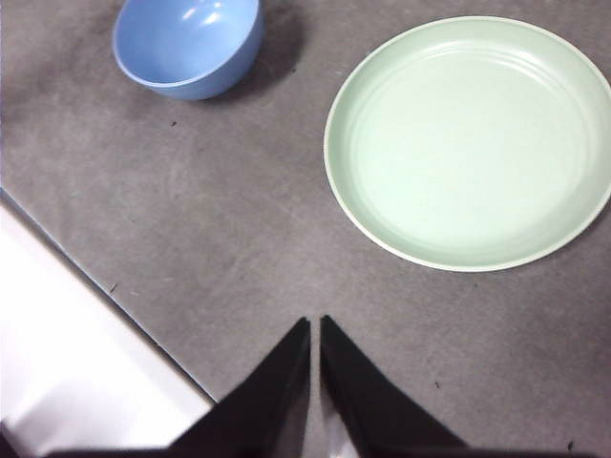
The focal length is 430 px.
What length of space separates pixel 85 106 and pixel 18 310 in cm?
20.6

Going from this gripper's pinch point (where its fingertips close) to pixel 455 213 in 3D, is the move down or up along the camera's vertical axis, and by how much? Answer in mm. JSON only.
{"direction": "up", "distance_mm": 40}

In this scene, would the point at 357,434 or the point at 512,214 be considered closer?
the point at 357,434

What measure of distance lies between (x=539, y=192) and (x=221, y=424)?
11.68 inches

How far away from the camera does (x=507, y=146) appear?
0.321m

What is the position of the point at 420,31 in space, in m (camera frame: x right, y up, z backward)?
(0.085, 0.156, -0.343)

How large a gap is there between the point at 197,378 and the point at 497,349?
21.4cm

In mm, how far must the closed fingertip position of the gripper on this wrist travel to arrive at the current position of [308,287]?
202

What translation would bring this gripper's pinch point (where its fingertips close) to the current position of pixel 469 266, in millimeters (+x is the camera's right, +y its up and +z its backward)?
(102, 4, -162)

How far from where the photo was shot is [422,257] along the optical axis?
297mm

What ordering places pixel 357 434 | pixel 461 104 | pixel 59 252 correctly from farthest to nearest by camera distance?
pixel 59 252 → pixel 461 104 → pixel 357 434

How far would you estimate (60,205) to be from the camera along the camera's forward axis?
15.92 inches

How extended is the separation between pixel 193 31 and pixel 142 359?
0.310m

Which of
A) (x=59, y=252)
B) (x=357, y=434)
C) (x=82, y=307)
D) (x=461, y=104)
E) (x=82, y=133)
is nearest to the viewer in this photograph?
(x=357, y=434)

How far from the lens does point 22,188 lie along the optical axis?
0.422m

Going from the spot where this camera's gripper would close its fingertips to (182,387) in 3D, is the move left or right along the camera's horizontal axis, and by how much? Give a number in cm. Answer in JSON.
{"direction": "left", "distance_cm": 9.8}

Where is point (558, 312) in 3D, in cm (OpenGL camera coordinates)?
(15.9, -5.5, -28.1)

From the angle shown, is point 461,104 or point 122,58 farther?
point 122,58

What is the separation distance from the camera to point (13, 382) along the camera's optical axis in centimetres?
35.7

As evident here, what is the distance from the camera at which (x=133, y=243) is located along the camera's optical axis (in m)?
0.373

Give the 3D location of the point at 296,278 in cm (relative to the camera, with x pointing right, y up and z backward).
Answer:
(-1.3, -3.9, -33.0)

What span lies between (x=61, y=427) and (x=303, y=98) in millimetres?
331

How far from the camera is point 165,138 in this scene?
400 millimetres

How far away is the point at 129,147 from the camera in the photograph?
1.334 ft

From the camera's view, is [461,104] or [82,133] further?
[82,133]

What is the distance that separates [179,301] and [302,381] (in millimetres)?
272

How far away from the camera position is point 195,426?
0.073m
